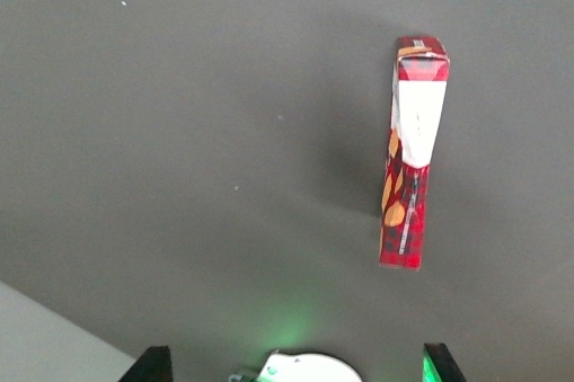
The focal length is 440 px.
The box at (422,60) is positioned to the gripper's right.
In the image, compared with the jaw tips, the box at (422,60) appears higher.
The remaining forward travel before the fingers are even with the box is 222 mm.
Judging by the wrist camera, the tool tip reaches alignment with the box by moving up.
